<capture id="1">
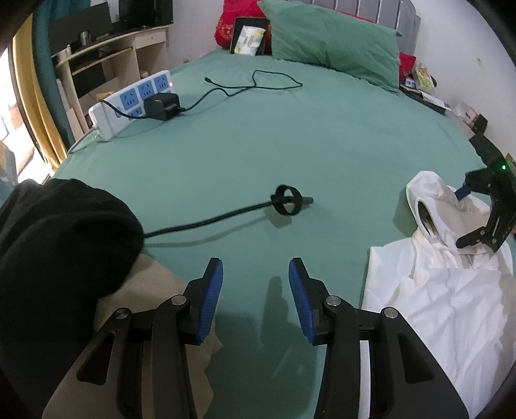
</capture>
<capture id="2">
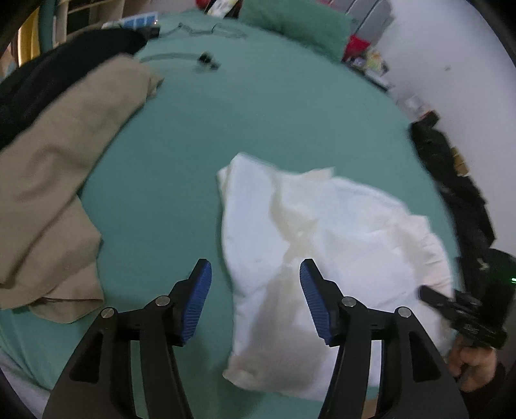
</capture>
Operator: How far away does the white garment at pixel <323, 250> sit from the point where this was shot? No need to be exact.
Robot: The distance between the lens and the white garment at pixel <323, 250> is 17 centimeters.
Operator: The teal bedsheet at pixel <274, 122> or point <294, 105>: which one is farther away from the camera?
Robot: Of the teal bedsheet at pixel <274, 122> and point <294, 105>, the one with the larger depth is point <294, 105>.
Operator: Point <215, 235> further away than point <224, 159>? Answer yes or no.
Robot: no
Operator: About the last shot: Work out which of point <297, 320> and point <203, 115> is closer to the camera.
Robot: Comparing how far point <297, 320> and point <203, 115> are from the camera, the nearer is point <297, 320>.
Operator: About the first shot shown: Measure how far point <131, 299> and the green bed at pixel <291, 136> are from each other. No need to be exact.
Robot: The direct distance between point <131, 299> and the green bed at pixel <291, 136> works out to 27 centimeters.
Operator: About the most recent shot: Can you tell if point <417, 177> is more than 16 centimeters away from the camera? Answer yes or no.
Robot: yes
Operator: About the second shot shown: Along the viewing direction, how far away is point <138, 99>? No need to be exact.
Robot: From where the picture was taken, point <138, 99> is about 17 centimeters away.
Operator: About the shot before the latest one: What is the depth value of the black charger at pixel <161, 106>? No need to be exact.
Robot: In camera coordinates, the black charger at pixel <161, 106> has a depth of 27 centimeters.
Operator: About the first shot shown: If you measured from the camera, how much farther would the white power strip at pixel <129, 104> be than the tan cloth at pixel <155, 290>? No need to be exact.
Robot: The distance from the camera to the white power strip at pixel <129, 104> exceeds that to the tan cloth at pixel <155, 290> by 16 centimeters.
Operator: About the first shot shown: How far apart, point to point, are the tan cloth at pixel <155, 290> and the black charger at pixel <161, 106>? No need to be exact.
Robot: The segment joining the tan cloth at pixel <155, 290> and the black charger at pixel <161, 106> has a length of 29 centimeters.
